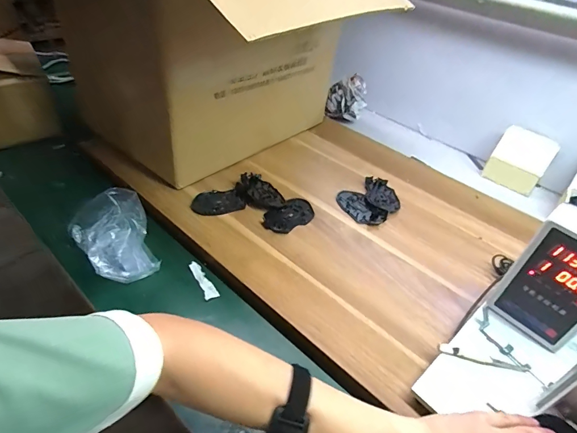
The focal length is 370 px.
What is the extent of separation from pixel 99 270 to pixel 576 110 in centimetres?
116.7

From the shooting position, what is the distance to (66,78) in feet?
3.485

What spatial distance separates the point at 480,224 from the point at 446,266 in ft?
0.556

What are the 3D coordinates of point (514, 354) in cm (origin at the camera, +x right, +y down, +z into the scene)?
(31.1, 19.0, 50.6)

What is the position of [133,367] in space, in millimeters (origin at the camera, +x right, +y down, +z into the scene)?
(-125, 122, 297)

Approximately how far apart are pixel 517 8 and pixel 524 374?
85.1cm

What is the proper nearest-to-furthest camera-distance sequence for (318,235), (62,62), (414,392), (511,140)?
(414,392)
(318,235)
(511,140)
(62,62)

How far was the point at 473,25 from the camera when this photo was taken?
3.104 feet

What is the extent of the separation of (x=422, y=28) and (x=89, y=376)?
3.469 ft

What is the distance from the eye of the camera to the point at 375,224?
2.420ft

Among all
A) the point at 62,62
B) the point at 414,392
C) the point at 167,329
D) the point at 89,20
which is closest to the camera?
the point at 167,329

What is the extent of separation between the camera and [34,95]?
0.767 m

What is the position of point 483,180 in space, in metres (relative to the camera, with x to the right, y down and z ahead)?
(0.524, -0.097, 0.987)

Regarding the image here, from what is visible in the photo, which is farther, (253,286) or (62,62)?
(62,62)

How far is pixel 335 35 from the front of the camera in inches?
33.29

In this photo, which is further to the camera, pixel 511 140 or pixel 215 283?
pixel 511 140

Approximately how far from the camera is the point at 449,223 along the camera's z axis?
2.501 feet

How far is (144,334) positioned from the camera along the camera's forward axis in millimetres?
329

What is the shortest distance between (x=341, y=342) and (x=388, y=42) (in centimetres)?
83.5

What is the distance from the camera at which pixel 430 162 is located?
107.5 cm

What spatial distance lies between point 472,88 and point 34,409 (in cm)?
119.4

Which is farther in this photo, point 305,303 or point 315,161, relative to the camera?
point 315,161

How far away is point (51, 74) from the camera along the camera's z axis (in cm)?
105.0
